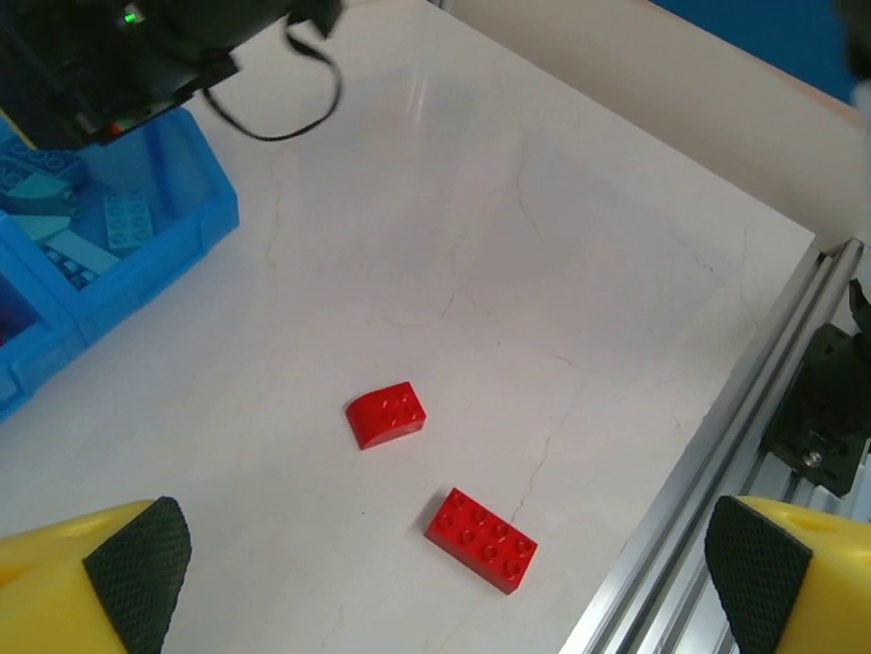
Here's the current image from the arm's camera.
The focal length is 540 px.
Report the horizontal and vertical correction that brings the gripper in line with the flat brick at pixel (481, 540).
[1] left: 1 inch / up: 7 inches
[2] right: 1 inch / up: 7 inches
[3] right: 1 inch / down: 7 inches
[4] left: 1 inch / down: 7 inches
[3] right: 1 inch / down: 7 inches
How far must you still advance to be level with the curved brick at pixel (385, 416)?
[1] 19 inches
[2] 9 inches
[2] 9 inches
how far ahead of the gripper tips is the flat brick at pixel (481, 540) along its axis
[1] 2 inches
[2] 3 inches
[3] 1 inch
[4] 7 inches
[4] 7 inches
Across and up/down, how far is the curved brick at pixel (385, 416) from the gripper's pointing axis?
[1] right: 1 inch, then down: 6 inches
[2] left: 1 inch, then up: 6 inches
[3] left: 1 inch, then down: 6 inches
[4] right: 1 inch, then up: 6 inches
[3] left: 1 inch, then down: 6 inches
